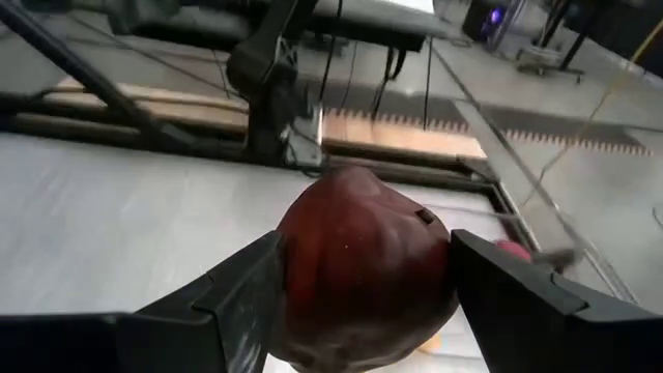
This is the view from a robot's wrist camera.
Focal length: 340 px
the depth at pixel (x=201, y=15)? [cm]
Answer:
72.2 cm
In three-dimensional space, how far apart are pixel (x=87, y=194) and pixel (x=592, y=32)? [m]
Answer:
4.809 m
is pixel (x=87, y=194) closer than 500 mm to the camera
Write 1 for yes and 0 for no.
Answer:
1
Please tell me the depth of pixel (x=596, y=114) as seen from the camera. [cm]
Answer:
320.3 cm
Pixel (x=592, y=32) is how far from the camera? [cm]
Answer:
364.7 cm
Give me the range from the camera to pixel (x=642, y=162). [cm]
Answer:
261.0 cm
